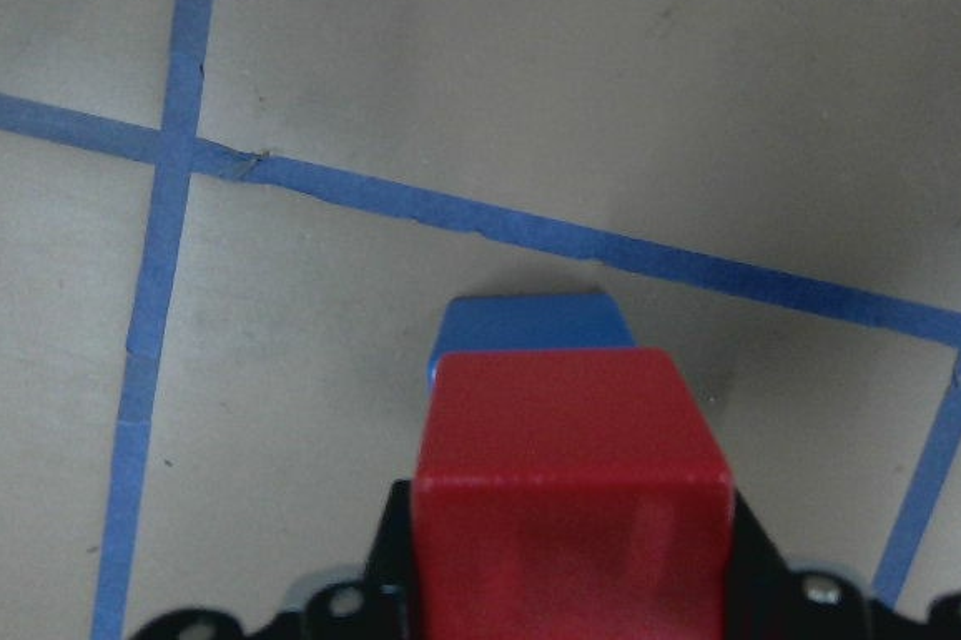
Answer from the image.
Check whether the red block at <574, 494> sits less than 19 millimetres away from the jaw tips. No.
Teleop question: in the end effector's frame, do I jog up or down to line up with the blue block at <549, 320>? Up.
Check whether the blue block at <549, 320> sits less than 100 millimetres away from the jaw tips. Yes.
